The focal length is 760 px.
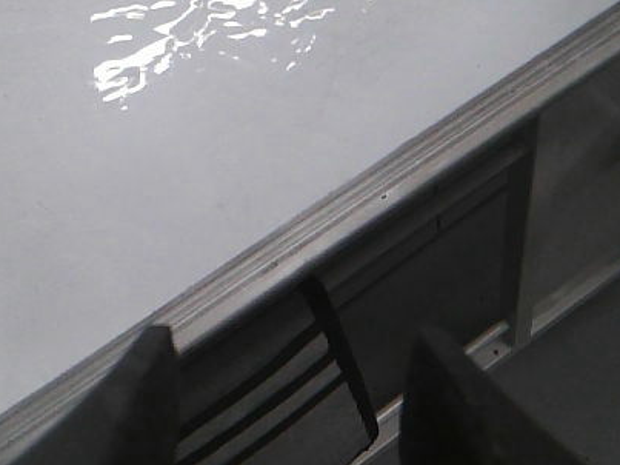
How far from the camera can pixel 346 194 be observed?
292mm

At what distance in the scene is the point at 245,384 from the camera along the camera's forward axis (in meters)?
0.416

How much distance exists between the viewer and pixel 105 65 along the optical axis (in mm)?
252

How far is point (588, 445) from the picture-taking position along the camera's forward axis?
3.396ft

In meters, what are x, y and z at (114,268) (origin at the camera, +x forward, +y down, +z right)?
(0.269, 0.013, -0.069)

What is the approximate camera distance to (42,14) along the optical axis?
0.792 ft

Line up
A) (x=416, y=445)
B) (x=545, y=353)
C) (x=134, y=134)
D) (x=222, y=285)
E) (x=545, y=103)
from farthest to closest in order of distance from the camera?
(x=545, y=353) → (x=545, y=103) → (x=222, y=285) → (x=134, y=134) → (x=416, y=445)

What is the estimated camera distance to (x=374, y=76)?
0.935 feet

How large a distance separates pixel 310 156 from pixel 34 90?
10.0 centimetres

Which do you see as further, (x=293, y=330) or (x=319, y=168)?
(x=293, y=330)

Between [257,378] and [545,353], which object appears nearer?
[257,378]

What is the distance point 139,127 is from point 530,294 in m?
0.439

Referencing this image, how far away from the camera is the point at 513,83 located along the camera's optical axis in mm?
302

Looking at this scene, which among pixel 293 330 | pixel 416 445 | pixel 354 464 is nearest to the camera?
pixel 416 445

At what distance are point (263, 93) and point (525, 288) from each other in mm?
381

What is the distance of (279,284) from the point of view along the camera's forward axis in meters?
0.287

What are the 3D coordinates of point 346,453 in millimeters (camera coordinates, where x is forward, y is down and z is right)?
(608, 170, 28)

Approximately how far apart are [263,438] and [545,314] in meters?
0.321

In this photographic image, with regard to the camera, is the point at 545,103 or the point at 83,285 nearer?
the point at 83,285

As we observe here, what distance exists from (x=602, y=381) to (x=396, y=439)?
19.71 inches

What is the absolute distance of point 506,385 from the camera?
1093 mm

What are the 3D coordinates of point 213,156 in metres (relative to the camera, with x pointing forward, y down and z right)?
(0.272, -0.027, -0.035)
